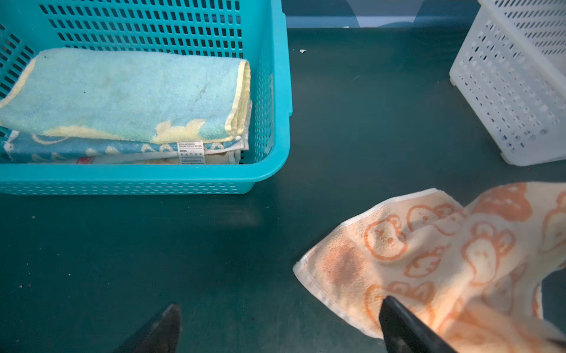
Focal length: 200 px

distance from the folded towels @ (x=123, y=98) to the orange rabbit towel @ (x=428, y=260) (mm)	386
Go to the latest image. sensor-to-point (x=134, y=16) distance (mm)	262
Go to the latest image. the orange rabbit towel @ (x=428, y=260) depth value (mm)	216
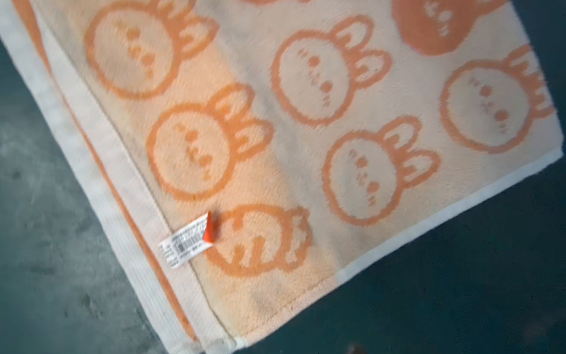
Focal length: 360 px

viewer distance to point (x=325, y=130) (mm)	202
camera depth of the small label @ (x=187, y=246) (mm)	195
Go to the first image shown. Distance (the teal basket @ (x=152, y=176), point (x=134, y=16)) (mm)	260
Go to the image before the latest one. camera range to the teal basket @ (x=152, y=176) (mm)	142
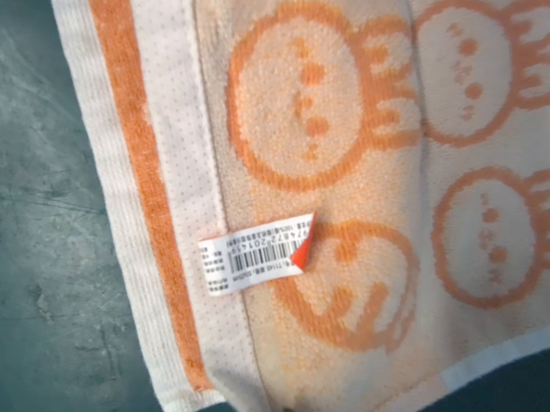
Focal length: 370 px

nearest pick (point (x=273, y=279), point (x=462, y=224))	point (x=273, y=279)
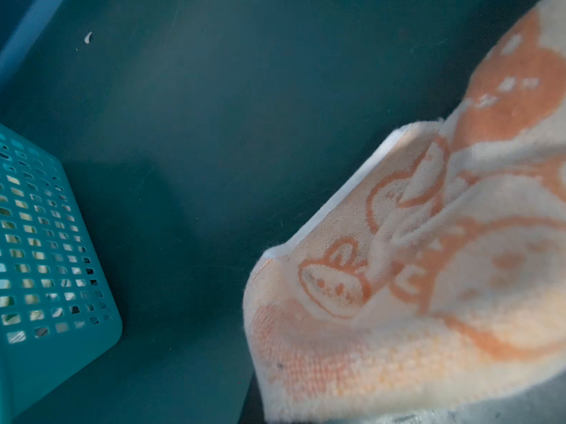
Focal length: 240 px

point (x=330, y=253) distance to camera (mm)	159
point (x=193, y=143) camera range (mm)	204
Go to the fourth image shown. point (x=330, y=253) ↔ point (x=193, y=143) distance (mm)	142
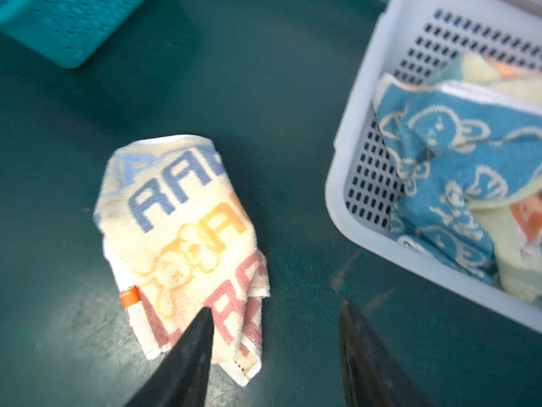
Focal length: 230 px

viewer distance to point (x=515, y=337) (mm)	266
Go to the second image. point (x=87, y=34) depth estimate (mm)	184
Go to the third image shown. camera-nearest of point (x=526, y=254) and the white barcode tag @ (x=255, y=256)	white barcode tag @ (x=255, y=256)
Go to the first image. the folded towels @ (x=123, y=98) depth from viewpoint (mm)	230
